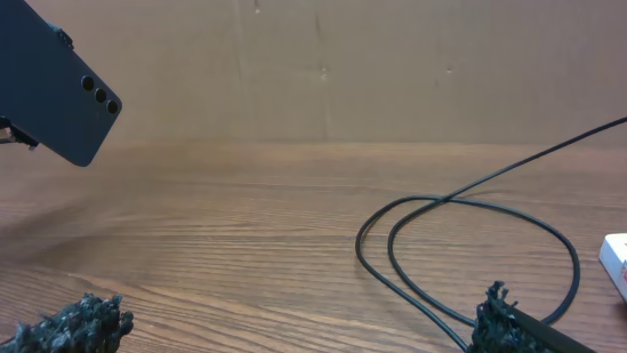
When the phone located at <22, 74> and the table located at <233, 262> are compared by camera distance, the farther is the table.
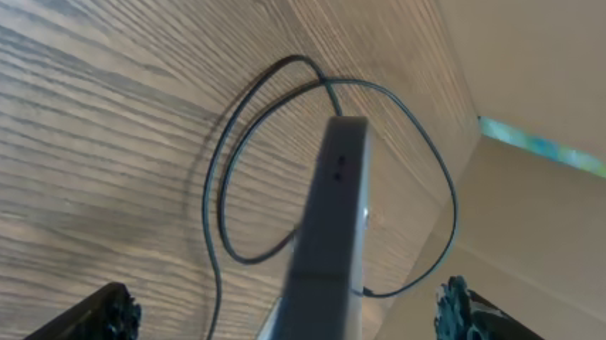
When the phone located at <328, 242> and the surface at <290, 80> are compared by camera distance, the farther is the surface at <290, 80>.
